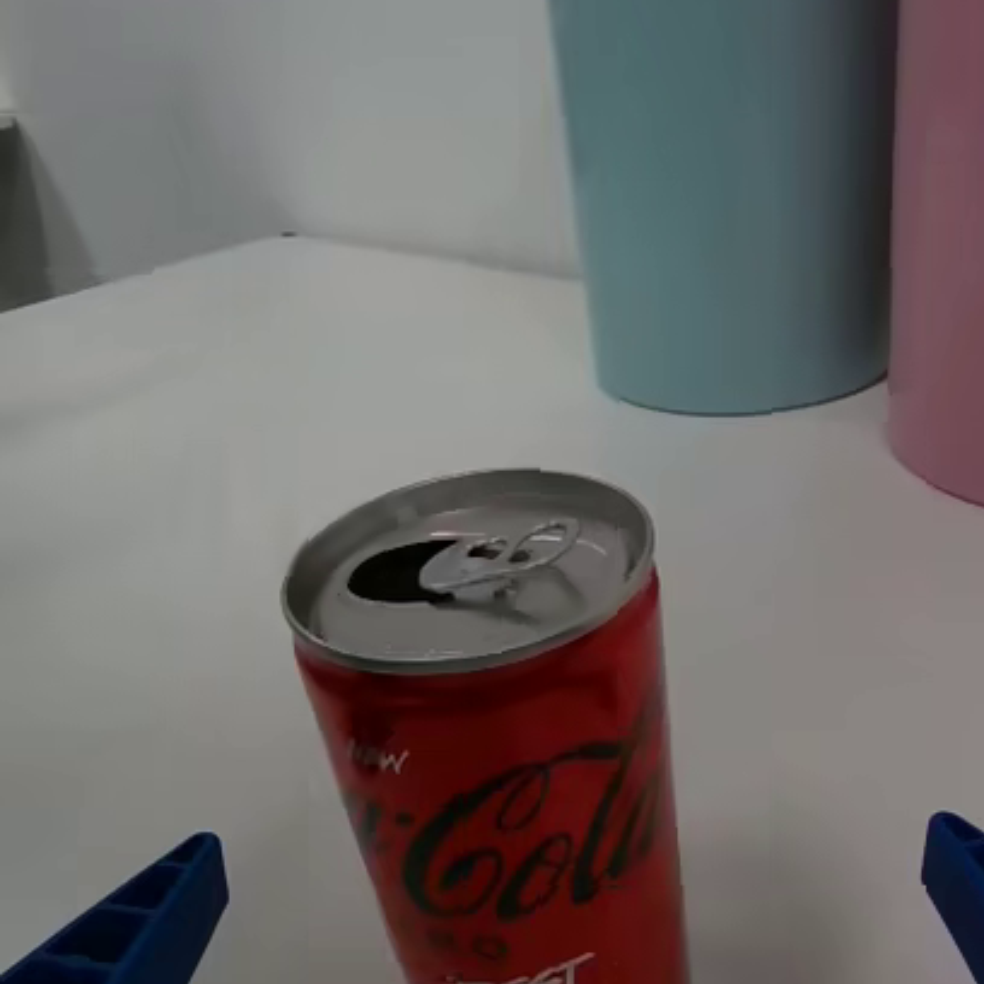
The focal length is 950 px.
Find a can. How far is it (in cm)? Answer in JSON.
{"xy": [493, 707], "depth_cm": 11.6}
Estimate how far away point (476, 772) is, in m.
0.12
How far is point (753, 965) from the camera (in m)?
0.19
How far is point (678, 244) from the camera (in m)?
0.40
